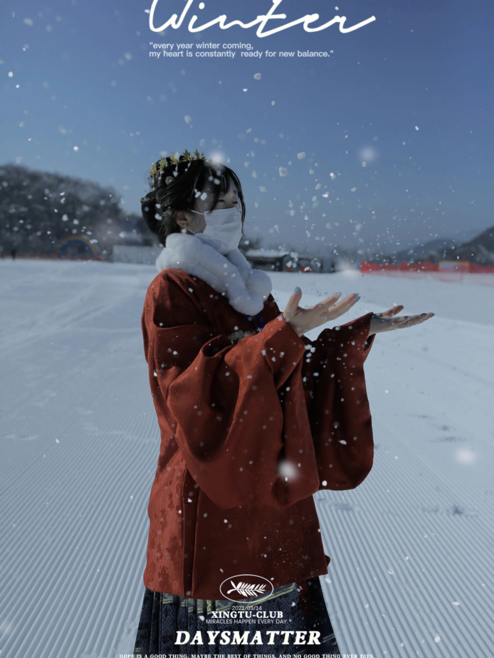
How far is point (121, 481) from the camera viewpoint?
2572 millimetres

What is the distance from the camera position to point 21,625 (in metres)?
1.62

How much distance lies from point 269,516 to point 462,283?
14.9 meters

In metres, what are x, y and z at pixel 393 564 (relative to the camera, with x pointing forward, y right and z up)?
(1.96, 0.64, -1.03)

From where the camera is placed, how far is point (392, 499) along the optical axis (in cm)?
248

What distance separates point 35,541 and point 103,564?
39cm

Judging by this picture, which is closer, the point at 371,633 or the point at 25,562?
the point at 371,633

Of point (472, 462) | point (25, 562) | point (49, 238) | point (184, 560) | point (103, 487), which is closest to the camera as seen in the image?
point (184, 560)

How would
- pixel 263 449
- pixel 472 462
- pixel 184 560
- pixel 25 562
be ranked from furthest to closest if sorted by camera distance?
pixel 472 462 → pixel 25 562 → pixel 184 560 → pixel 263 449

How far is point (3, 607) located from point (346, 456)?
1.52 meters

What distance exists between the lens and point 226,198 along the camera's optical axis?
3.66 feet

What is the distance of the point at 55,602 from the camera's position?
1.71 metres

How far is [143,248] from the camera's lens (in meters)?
28.6

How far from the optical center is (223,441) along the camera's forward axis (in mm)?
823

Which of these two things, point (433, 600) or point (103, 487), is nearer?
point (433, 600)

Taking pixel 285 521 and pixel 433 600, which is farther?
pixel 433 600

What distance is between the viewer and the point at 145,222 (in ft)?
3.98

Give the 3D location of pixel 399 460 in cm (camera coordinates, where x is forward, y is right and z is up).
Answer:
(299, 102, -88)

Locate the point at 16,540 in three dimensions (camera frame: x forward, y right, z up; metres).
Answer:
(2.06, -1.07, -0.98)

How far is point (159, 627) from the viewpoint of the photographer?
1070mm

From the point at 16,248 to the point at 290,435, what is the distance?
3805cm

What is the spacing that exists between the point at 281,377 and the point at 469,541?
6.24 ft

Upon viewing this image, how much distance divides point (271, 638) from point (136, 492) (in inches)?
60.5
